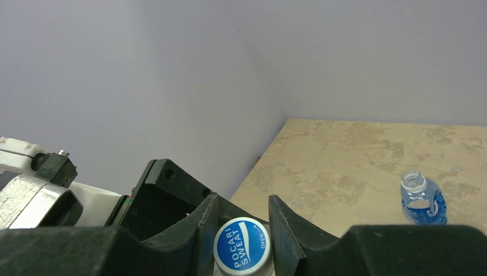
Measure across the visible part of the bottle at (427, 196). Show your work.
True size ≈ 6.1 cm
Opposite edges: (402, 198), (442, 196)
Size in the image = √((442 - 402)² + (198 - 196)²) = 40 px
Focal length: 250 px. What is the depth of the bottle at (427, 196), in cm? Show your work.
Depth = focal length × true size / size in the image = 250 × 6.1 / 40 = 38.1 cm
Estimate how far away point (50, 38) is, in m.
0.527
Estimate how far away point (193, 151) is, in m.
0.777
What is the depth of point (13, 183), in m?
0.117
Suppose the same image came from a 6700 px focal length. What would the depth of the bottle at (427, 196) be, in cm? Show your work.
Depth = focal length × true size / size in the image = 6700 × 6.1 / 40 = 1021.8 cm
